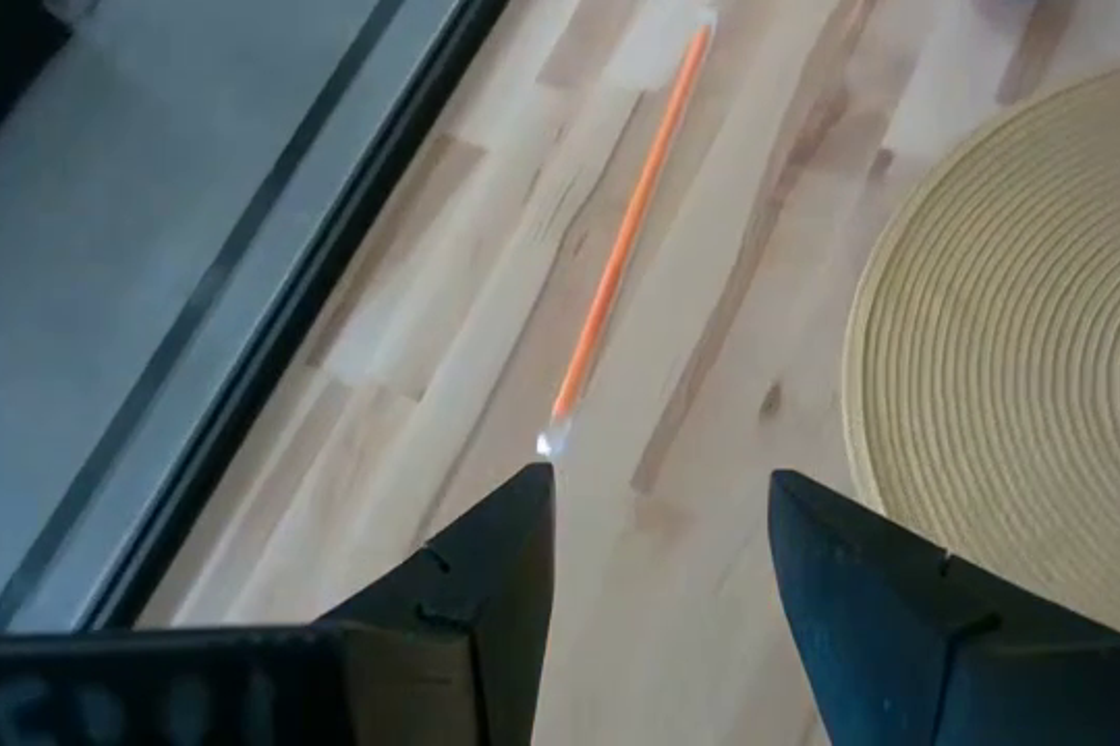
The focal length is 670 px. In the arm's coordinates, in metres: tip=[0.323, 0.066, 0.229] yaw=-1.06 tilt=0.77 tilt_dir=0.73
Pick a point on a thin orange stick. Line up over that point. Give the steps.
Thin orange stick: pixel (695, 52)
Going straight down, the gripper lands at: (731, 605)
Error right in the image: about 0.002 m
Error up in the image: about 0.318 m
Image right, in the arm's axes = (cos(yaw), sin(yaw)) = (cos(-1.06), sin(-1.06)) = (0.489, -0.872)
Image up, in the arm's axes = (-sin(yaw), cos(yaw)) = (0.872, 0.489)
Move = error right * image right + error up * image up = 0.002 * (0.489, -0.872) + 0.318 * (0.872, 0.489) = (0.278, 0.154) m
Goal = tip + move = (0.323, 0.066) + (0.278, 0.154) = (0.601, 0.220) m
Length of the move = sqrt(0.278^2 + 0.154^2) = 0.318 m
Lined up to begin with (within 0.02 m)? 0.318 >= 0.02, so no
